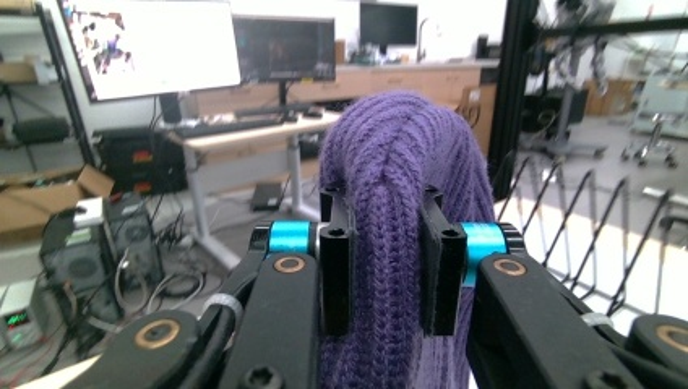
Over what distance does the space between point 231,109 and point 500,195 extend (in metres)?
1.773

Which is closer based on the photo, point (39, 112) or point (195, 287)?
point (195, 287)

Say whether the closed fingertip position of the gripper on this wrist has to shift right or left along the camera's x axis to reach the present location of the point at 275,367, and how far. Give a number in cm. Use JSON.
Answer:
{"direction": "left", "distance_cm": 2.0}

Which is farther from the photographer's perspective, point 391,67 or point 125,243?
point 391,67

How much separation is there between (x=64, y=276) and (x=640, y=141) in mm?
4535

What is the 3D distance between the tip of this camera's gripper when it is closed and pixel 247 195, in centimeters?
248.7

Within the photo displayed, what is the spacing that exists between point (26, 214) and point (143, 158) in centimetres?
71.3

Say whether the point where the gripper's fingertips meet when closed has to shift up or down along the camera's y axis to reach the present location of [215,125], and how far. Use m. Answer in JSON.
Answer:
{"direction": "up", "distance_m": 0.287}

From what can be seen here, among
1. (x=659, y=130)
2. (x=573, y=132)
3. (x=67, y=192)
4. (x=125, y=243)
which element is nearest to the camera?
(x=125, y=243)

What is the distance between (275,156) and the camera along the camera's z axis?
193.6cm

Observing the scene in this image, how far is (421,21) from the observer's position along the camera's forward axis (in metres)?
3.336

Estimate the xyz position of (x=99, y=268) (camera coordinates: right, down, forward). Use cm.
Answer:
(-85.8, 26.8, 123.2)

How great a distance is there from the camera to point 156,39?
4.509ft

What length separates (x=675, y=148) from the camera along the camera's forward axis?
314.8cm

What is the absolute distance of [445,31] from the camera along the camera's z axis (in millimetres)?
3483

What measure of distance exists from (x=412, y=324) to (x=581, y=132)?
470.1 cm

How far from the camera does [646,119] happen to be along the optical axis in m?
3.201

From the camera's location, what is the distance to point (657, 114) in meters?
3.108

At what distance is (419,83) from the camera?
3.028 meters

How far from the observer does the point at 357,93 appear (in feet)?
8.912

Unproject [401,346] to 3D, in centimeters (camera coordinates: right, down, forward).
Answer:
(1.3, 3.5, 7.9)

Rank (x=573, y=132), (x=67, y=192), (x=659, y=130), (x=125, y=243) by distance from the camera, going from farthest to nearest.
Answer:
(x=573, y=132) > (x=659, y=130) > (x=67, y=192) > (x=125, y=243)

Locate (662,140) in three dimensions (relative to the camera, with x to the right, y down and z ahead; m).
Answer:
(2.983, -0.489, 3.248)

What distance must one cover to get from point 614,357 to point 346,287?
4.7cm

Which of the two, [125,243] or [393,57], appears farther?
[393,57]

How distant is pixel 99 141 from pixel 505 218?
2.520 meters

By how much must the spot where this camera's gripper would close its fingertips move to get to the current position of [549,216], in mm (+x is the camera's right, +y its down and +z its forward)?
(374, 38, 539)
